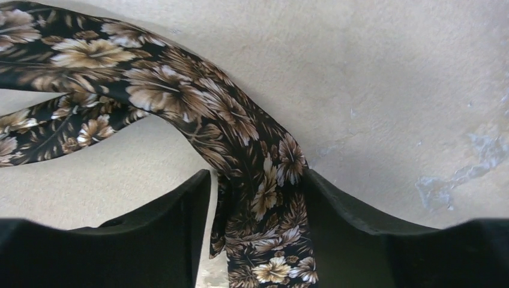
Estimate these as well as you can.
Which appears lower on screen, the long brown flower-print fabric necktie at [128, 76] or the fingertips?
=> The fingertips
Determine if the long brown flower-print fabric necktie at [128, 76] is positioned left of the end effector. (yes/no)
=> Yes
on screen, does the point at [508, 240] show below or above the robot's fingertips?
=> Below
